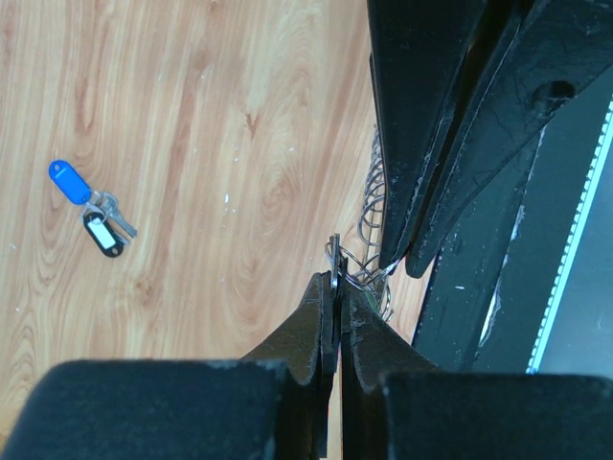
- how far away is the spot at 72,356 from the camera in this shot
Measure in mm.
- Around 441 millimeters.
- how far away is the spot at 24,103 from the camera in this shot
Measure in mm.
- Around 414 millimeters.
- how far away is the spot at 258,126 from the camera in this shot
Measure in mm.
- Around 399 millimeters.
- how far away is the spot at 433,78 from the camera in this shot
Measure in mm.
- Around 82 millimeters.
